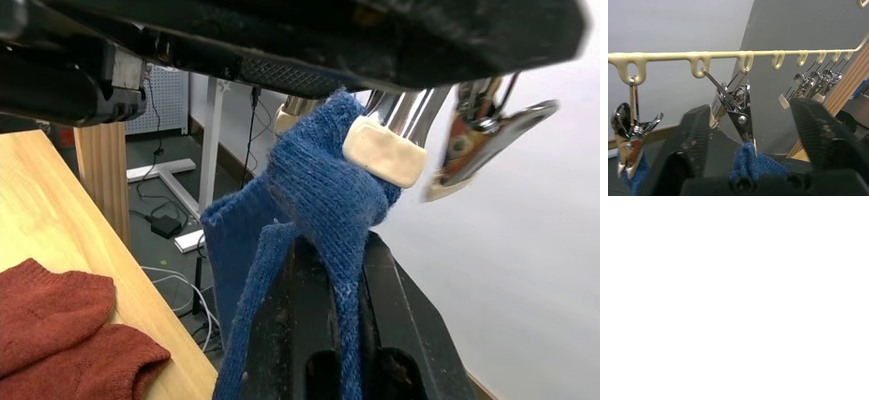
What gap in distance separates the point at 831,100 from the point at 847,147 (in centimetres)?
42.7

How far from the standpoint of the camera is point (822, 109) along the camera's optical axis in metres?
0.082

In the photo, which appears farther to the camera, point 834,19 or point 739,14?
point 739,14

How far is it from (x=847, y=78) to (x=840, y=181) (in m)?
0.426

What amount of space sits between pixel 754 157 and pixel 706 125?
0.144ft

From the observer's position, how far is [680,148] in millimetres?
67

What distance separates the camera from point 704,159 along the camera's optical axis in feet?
0.267

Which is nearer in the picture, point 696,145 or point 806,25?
point 696,145

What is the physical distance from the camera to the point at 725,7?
719 millimetres

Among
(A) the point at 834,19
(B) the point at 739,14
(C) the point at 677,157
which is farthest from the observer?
(B) the point at 739,14

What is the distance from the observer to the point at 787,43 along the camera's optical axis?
27.27 inches

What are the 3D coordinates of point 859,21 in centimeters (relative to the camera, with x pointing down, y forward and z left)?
(-23.7, 48.9, -36.6)

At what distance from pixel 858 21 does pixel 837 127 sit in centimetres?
58.5

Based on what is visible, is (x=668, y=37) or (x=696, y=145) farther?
(x=668, y=37)

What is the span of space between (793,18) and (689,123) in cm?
69.8

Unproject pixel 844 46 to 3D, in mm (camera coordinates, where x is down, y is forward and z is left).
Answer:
(-179, 548, -357)

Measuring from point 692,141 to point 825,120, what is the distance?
0.061m

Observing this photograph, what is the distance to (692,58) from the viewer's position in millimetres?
120

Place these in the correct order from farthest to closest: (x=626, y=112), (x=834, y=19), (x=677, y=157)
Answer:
(x=834, y=19) > (x=626, y=112) > (x=677, y=157)

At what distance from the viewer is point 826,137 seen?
6.9 centimetres

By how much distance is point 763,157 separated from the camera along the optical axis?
11.4 cm

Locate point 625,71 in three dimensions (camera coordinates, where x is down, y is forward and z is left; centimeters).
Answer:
(-1.7, 10.1, 7.3)

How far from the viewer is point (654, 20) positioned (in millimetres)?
613
